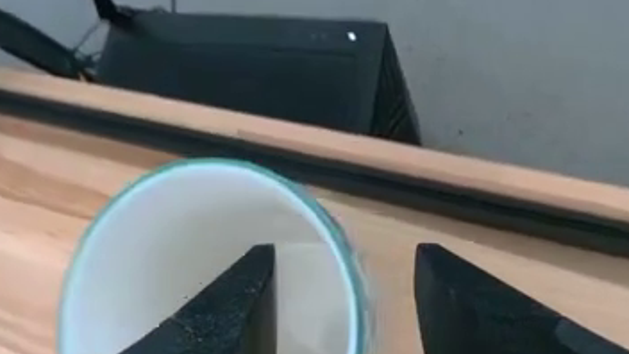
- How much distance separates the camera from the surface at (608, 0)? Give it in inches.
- 45.6 inches
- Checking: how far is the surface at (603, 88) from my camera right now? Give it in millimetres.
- 1124 millimetres
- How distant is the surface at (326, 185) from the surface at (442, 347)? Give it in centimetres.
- 31.1 centimetres
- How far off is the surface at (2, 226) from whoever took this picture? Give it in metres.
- 0.476 metres
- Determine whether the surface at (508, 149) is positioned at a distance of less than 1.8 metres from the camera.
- yes
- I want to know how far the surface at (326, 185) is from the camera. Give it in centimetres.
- 40.2 centimetres
